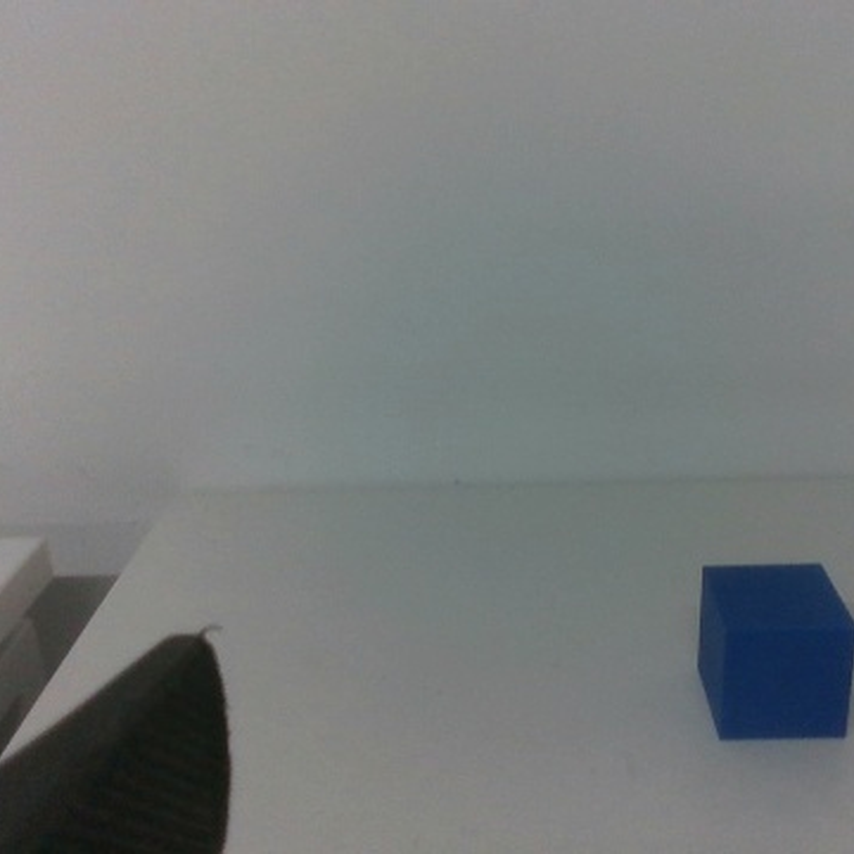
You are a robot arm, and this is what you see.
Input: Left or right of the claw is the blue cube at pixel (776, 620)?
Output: Right.
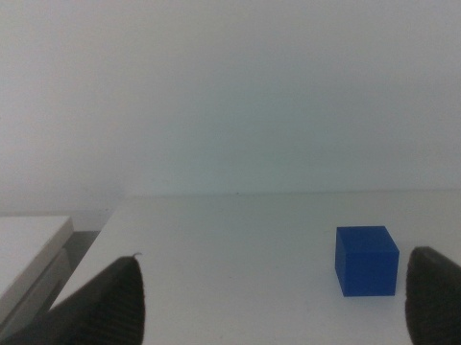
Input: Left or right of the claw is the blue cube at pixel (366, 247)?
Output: Right.
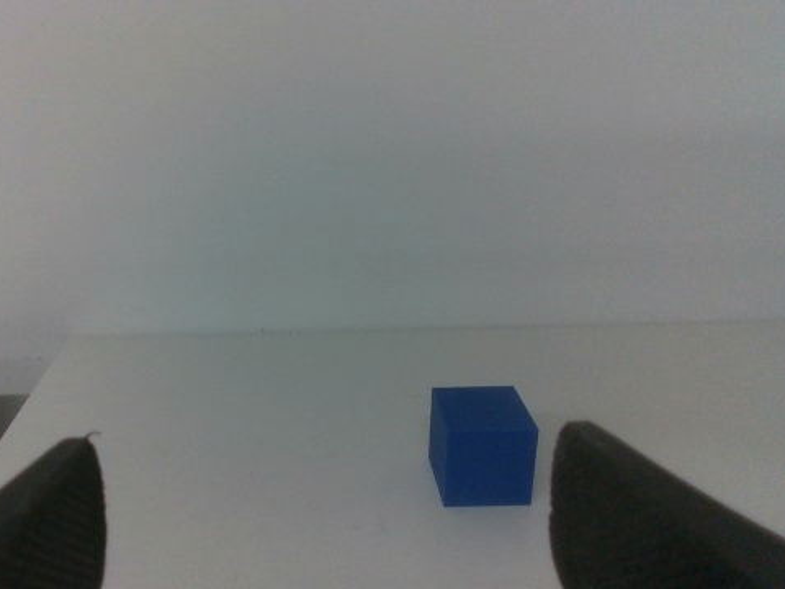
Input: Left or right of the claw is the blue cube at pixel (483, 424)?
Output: Right.
